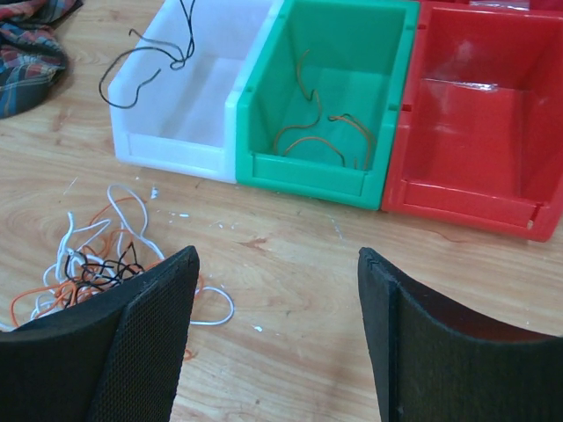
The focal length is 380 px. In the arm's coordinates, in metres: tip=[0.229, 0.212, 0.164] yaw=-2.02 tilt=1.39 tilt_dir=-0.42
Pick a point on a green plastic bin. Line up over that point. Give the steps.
Green plastic bin: at (337, 47)
Going straight down, the gripper lands at: (313, 336)
Gap right in the picture: about 0.033 m
Gap up in the picture: about 0.269 m
Picture right, in the arm's axes = (cos(yaw), sin(yaw)) = (cos(-2.02), sin(-2.02)) = (-0.434, -0.901)
Picture up, in the arm's axes = (-sin(yaw), cos(yaw)) = (0.901, -0.434)
Move = gap right * picture right + gap up * picture up = 0.033 * (-0.434, -0.901) + 0.269 * (0.901, -0.434) = (0.228, -0.146) m
New position = tip + move = (0.229, 0.212) + (0.228, -0.146) = (0.457, 0.066) m
Distance to move = sqrt(0.228^2 + (-0.146)^2) = 0.271 m
Lined up before moving (within 0.02 m)? 0.271 >= 0.02, so no
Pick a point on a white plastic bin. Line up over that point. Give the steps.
White plastic bin: at (192, 100)
Going straight down, the gripper lands at: (313, 336)
Gap right in the picture: about -0.127 m
Gap up in the picture: about 0.246 m
Picture right, in the arm's axes = (cos(yaw), sin(yaw)) = (cos(-2.02), sin(-2.02)) = (-0.434, -0.901)
Picture up, in the arm's axes = (-sin(yaw), cos(yaw)) = (0.901, -0.434)
Move = gap right * picture right + gap up * picture up = -0.127 * (-0.434, -0.901) + 0.246 * (0.901, -0.434) = (0.277, 0.008) m
New position = tip + move = (0.229, 0.212) + (0.277, 0.008) = (0.506, 0.220) m
Distance to move = sqrt(0.277^2 + 0.008^2) = 0.277 m
Lined up before moving (within 0.02 m)? 0.277 >= 0.02, so no
